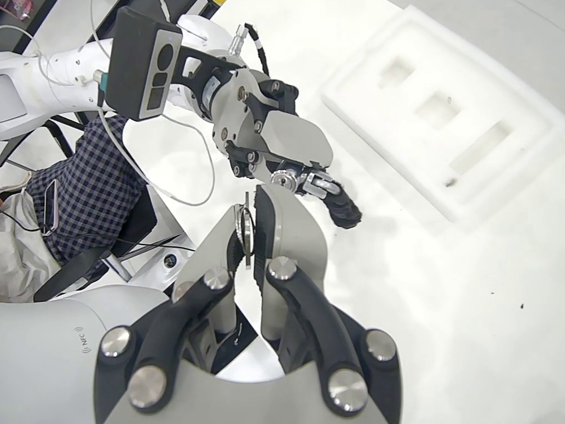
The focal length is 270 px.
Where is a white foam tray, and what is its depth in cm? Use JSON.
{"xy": [440, 110], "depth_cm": 40.4}
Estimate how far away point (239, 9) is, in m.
0.596
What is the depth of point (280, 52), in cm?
54.5
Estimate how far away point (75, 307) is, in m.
0.378
